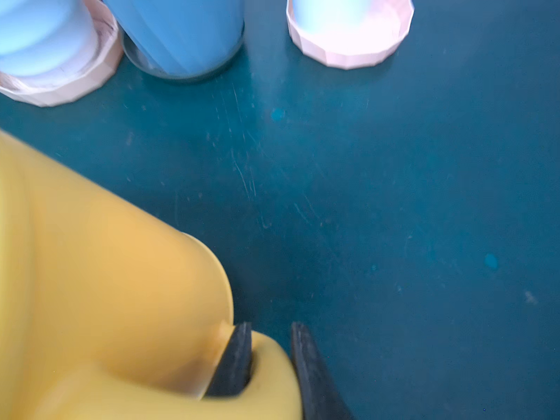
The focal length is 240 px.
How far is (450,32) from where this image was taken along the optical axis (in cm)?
28.0

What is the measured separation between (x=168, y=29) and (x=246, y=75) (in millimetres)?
83

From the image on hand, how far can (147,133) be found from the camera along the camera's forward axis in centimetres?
21.6

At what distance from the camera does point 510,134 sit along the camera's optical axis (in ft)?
0.772

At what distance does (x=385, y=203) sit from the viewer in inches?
8.09

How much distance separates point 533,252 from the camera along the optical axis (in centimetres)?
19.8

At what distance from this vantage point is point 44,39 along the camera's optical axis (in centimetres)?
18.4

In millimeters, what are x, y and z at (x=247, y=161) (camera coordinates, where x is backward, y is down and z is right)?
(-212, -41, -30)

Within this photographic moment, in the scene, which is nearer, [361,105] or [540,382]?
[540,382]

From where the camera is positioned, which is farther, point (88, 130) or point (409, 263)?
point (88, 130)

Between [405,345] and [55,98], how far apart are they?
363mm

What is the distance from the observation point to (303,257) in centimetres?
18.7

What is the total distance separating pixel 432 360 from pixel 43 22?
1.240 feet

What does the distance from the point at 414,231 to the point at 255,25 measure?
0.266 m

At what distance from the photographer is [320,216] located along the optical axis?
19.9cm

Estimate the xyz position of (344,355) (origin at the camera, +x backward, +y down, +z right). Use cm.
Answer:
(-16.6, 9.3, 4.4)

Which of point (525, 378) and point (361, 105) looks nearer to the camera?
point (525, 378)
